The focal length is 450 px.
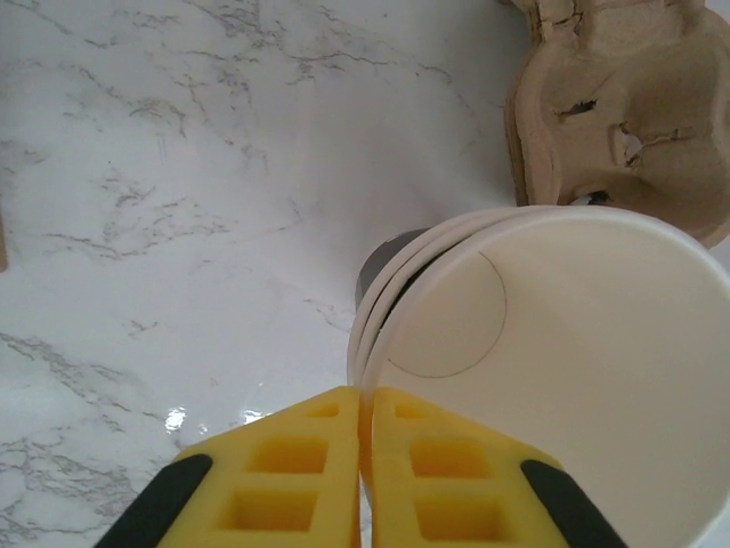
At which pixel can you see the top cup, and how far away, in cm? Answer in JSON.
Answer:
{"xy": [570, 378], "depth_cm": 14.3}

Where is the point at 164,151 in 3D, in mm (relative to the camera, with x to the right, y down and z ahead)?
(-93, -56, 207)

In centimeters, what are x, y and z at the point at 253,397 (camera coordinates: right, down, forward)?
(-5.7, 6.5, 23.0)

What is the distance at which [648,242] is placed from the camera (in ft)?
0.320

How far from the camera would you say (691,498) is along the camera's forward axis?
0.105 metres

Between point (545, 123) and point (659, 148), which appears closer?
point (545, 123)

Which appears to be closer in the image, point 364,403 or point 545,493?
point 545,493

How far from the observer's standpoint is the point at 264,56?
0.679 feet

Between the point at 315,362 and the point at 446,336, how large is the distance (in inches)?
3.29

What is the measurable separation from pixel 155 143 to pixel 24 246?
7.7cm

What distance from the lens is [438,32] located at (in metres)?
0.216

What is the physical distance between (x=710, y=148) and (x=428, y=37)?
0.136 metres

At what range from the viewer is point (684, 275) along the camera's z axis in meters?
0.100

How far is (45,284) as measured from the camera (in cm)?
20.8

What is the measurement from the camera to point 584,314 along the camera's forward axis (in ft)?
0.455

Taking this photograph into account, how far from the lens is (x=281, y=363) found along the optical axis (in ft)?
0.752

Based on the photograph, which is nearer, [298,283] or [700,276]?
[700,276]
